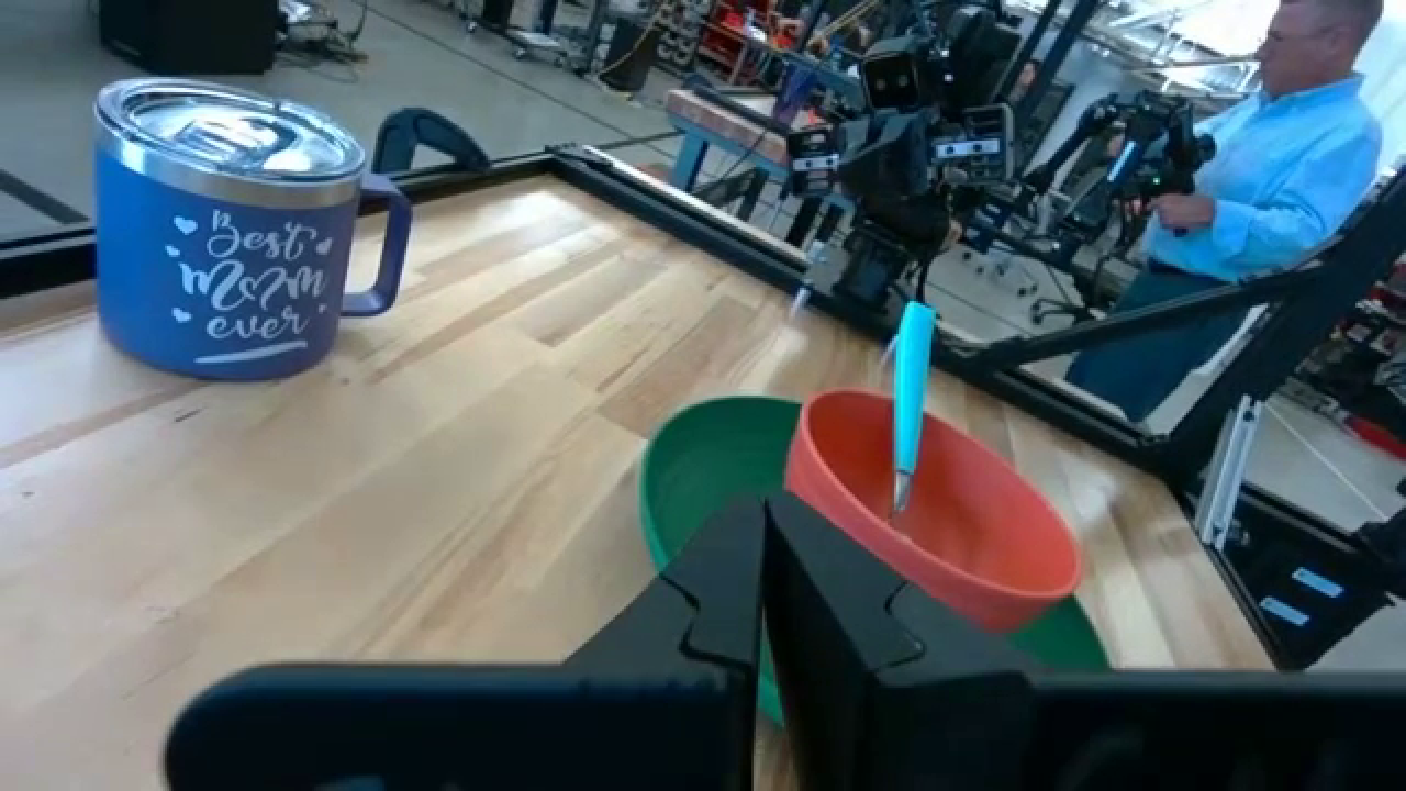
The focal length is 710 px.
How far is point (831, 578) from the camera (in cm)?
7.5
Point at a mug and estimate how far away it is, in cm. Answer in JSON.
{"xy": [231, 231], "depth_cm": 29.4}
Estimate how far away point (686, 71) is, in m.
3.751
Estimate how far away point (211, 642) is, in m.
0.235
